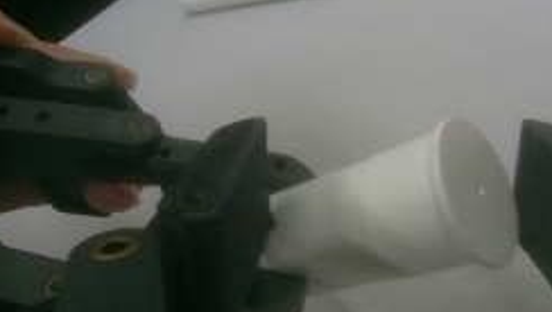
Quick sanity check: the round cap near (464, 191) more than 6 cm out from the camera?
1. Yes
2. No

1

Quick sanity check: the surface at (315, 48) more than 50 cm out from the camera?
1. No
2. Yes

1

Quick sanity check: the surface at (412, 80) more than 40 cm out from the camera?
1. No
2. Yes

1

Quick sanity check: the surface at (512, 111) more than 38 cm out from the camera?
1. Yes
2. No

2

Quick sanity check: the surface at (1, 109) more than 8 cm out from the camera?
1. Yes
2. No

1

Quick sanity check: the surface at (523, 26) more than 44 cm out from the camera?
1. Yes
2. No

2

